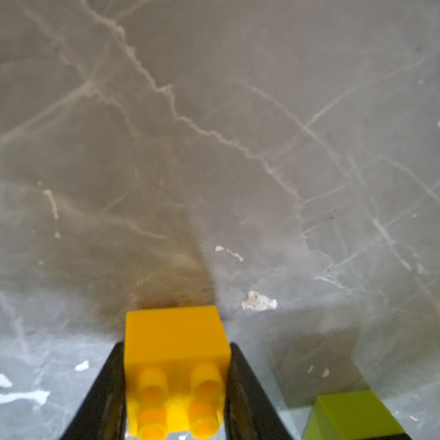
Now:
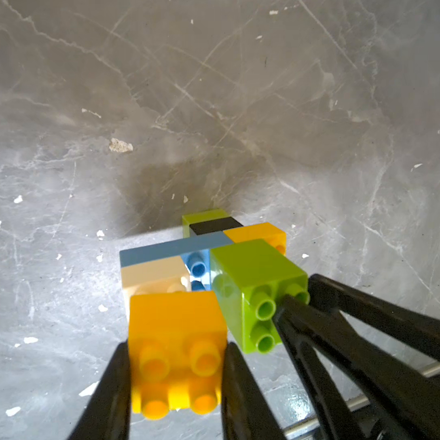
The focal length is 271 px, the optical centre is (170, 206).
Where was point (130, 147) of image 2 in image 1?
[273, 304]
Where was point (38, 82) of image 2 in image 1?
[156, 200]
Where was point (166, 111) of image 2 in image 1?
[345, 258]
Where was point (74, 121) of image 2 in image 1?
[199, 263]
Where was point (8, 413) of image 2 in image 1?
out of view
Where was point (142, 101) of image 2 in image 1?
[315, 241]
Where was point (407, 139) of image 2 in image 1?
out of view
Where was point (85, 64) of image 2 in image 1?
[243, 177]
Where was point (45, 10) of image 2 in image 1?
[200, 77]
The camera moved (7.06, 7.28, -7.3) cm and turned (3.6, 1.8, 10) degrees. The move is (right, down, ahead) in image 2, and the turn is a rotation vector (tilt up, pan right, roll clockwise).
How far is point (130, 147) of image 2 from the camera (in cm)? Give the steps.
Same point in image 1: (273, 304)
Lens distortion: small, but non-square pixels can throw off triangulation
Depth by eye: about 18.0 cm
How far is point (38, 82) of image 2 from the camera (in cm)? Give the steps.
Same point in image 1: (156, 200)
Lens distortion: small, but non-square pixels can throw off triangulation
Depth by eye: about 15.8 cm
